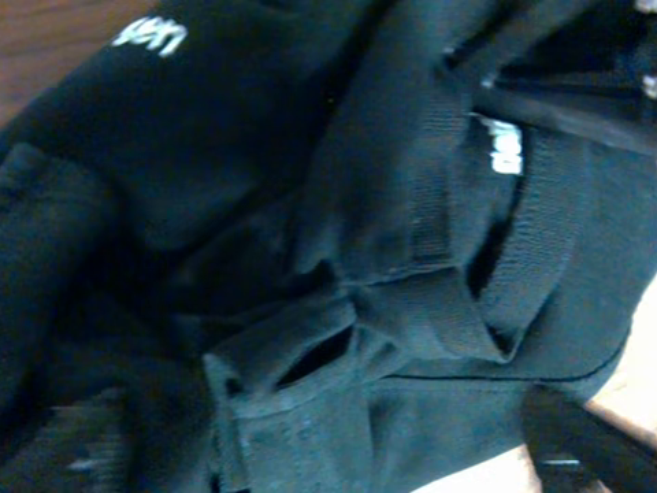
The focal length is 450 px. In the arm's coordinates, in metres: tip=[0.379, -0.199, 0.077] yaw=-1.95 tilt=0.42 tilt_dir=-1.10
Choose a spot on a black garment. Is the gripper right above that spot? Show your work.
Black garment: pixel (334, 288)
Where the gripper would land: (291, 356)
Offset right in the picture ≈ 0.016 m
Offset up in the picture ≈ 0.015 m
Picture right, in the arm's axes = (cos(yaw), sin(yaw)) = (cos(-1.95), sin(-1.95)) = (-0.370, -0.929)
Picture up, in the arm's axes = (-sin(yaw), cos(yaw)) = (0.929, -0.370)
Move = offset right · picture right + offset up · picture up = 0.016 · (-0.370, -0.929) + 0.015 · (0.929, -0.370) = (0.008, -0.020) m
Target = tip + move = (0.379, -0.199) + (0.008, -0.020) = (0.387, -0.219) m
Distance to move = √(0.008² + (-0.020)²) = 0.022 m
Lined up (within 0.02 m)? 0.022 ≥ 0.02, so no
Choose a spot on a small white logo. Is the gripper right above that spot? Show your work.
Small white logo: pixel (153, 32)
Where the gripper would land: (291, 356)
Offset right in the picture ≈ -0.034 m
Offset up in the picture ≈ 0.088 m
Picture right, in the arm's axes = (cos(yaw), sin(yaw)) = (cos(-1.95), sin(-1.95)) = (-0.370, -0.929)
Picture up, in the arm's axes = (-sin(yaw), cos(yaw)) = (0.929, -0.370)
Move = offset right · picture right + offset up · picture up = -0.034 · (-0.370, -0.929) + 0.088 · (0.929, -0.370) = (0.094, -0.001) m
Target = tip + move = (0.379, -0.199) + (0.094, -0.001) = (0.473, -0.200) m
Distance to move = √(0.094² + (-0.001)²) = 0.094 m
Lined up (within 0.02 m)? 0.094 ≥ 0.02, so no
